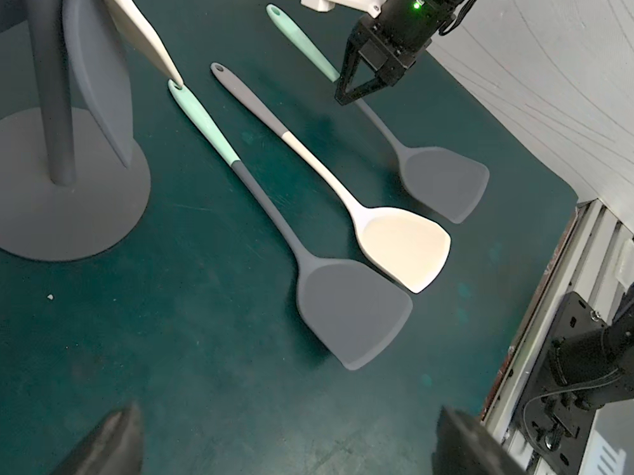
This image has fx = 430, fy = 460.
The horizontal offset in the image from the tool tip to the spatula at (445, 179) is 0.184 meters right.
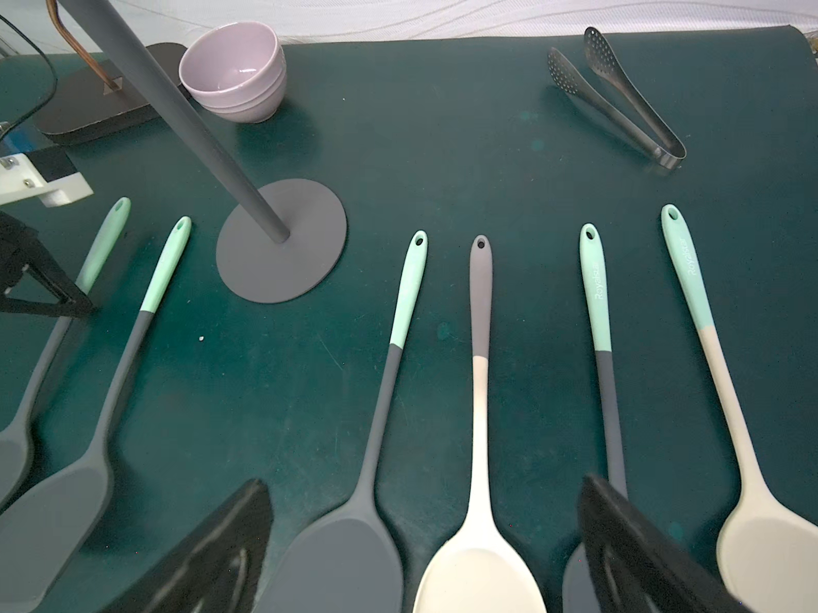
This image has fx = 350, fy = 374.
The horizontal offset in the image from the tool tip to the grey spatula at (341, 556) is 0.053 meters left.
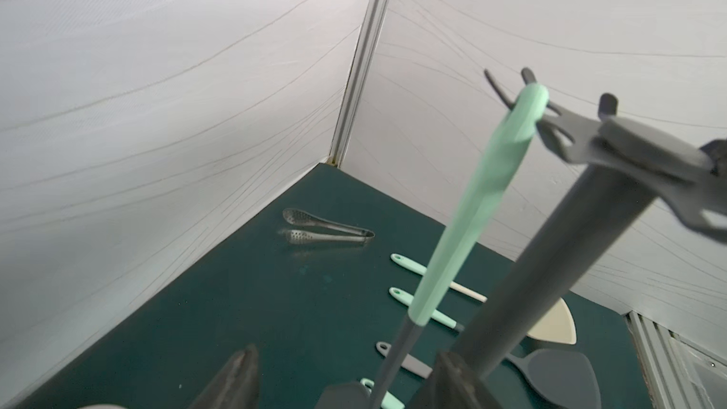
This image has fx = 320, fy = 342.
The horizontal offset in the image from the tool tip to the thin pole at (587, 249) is 0.074 meters right.
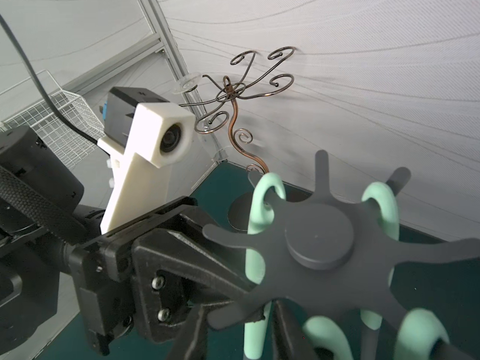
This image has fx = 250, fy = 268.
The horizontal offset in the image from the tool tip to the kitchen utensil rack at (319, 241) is 0.036 meters right.
